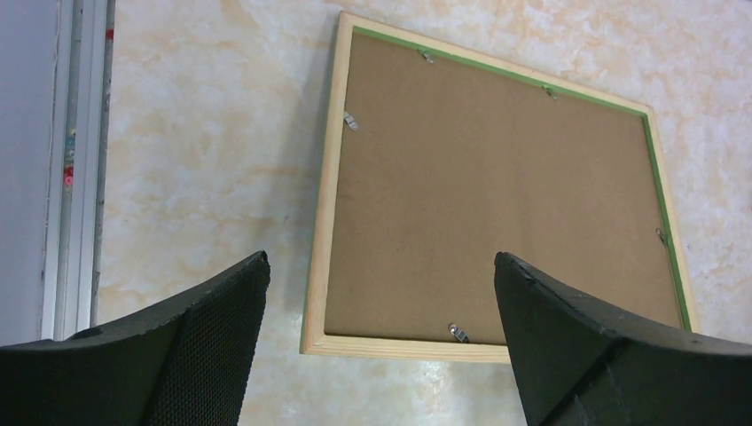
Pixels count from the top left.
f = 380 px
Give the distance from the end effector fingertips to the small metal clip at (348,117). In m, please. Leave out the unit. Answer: 0.277
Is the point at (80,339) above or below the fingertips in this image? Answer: below
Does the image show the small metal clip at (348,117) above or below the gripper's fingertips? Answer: above
